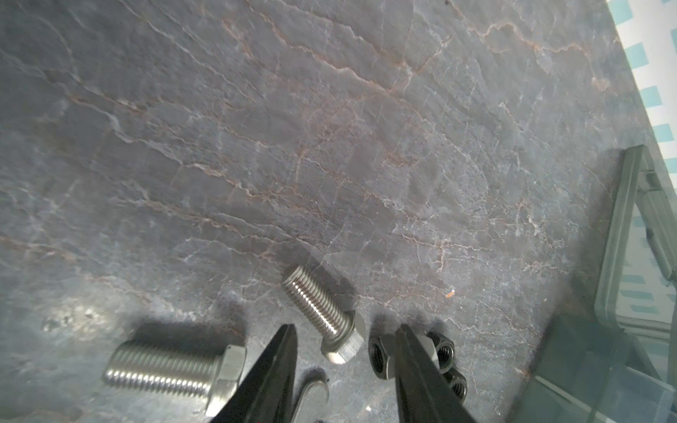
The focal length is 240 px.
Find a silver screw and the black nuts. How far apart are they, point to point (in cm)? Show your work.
Silver screw: at (318, 311), depth ≈ 12.3 cm
Black nuts: at (445, 351), depth ≈ 16.1 cm
Offset in the image plane ≈ 9.3 cm
Depth offset = 16.1 - 12.3 = 3.8 cm
Total distance = √(offset in the image plane² + depth offset²) = √(9.3² + 3.8²) = 10.0 cm
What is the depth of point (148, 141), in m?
0.104
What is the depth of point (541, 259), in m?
0.216
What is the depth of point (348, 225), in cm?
14.2
